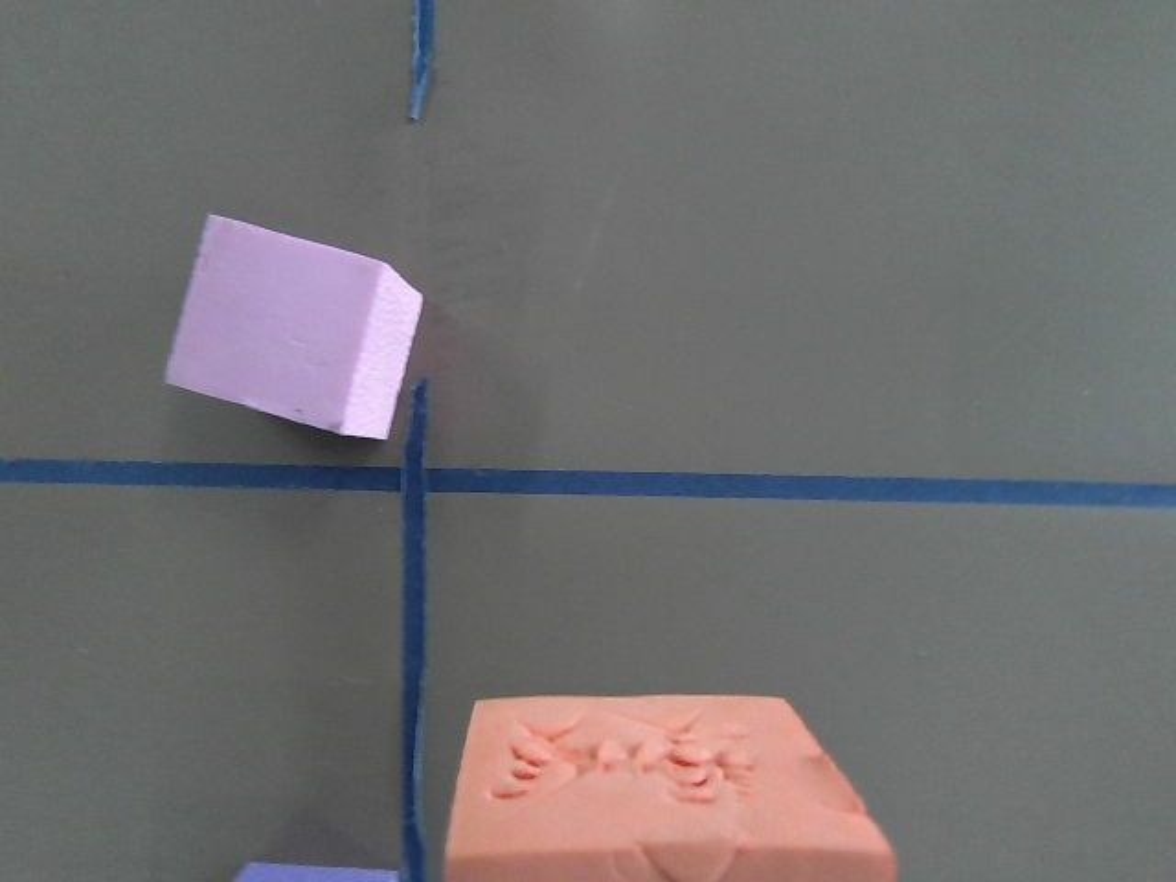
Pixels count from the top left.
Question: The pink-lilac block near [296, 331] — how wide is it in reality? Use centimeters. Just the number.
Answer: 7.9

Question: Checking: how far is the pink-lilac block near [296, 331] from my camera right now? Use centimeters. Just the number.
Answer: 28.3

